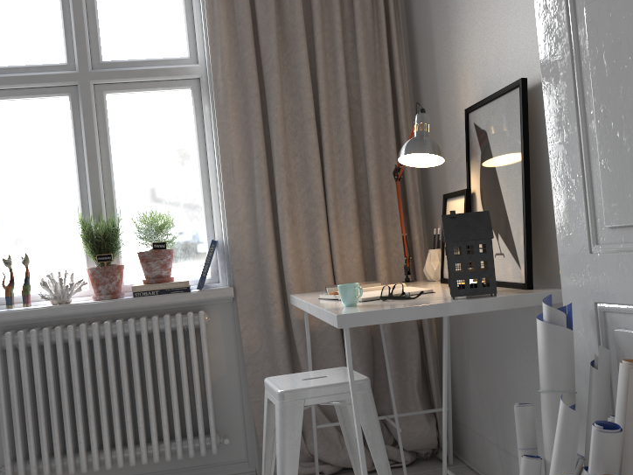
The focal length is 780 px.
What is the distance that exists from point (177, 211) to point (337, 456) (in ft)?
4.16

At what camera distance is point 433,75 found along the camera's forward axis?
320cm

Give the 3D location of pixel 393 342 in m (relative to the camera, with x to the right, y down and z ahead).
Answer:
(0.32, 0.44, 3.24)

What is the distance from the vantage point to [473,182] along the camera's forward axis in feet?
8.77

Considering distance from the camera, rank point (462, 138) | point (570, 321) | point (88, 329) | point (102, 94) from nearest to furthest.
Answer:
point (570, 321) < point (462, 138) < point (88, 329) < point (102, 94)

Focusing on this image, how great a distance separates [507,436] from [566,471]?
130 cm

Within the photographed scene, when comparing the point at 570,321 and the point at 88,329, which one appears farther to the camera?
the point at 88,329

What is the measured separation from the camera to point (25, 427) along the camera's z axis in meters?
3.22

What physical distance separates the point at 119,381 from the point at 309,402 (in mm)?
1209

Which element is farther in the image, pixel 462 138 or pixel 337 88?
pixel 337 88

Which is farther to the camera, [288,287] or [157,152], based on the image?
[157,152]

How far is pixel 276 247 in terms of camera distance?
10.8 ft

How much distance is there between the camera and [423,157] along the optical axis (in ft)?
9.26

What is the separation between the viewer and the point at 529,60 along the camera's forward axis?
229 cm

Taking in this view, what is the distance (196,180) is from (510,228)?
1.60m

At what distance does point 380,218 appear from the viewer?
129 inches

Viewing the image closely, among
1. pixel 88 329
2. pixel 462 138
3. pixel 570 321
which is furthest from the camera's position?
pixel 88 329

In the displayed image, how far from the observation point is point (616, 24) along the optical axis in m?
1.61

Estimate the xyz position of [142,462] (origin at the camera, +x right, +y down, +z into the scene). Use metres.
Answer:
(-0.70, 0.91, 3.17)

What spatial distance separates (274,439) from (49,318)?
3.76 feet

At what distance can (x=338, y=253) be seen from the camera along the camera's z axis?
10.8 ft

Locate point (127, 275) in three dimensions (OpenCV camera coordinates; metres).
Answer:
(-0.83, 0.16, 3.42)

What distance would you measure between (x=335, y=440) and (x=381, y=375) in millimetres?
347
